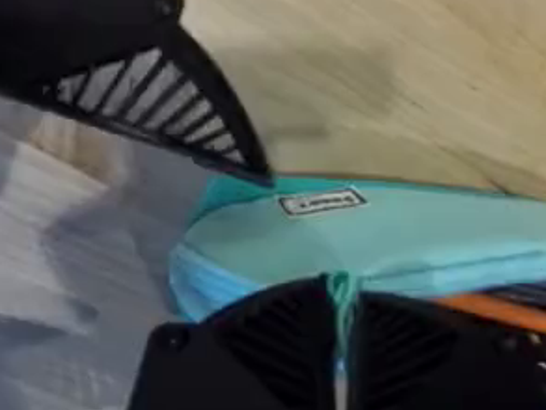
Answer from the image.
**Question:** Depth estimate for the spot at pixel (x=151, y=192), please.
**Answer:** I'd estimate 303 mm.

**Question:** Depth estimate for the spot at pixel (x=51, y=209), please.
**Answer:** I'd estimate 296 mm.

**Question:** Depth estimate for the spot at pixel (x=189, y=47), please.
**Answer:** I'd estimate 204 mm.

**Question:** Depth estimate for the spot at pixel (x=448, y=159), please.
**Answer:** I'd estimate 328 mm.

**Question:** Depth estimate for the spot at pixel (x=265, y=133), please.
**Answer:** I'd estimate 310 mm.

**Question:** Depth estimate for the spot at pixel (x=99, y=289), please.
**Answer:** I'd estimate 303 mm.

